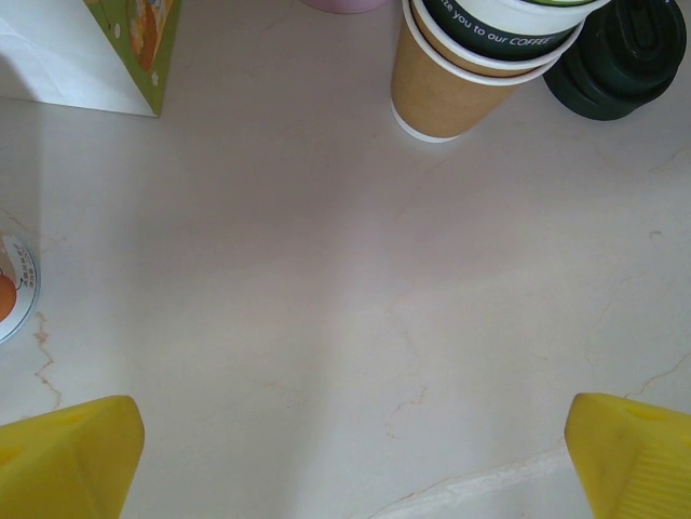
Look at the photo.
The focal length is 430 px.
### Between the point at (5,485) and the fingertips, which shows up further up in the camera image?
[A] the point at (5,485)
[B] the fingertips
B

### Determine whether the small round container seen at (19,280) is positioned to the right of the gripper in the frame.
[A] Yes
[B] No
B

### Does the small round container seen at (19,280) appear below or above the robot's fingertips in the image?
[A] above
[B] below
A

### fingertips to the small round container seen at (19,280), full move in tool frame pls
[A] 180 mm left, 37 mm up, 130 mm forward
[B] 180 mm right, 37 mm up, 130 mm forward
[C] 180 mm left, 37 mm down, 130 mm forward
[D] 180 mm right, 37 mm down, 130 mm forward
C

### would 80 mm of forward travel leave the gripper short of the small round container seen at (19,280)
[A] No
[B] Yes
B

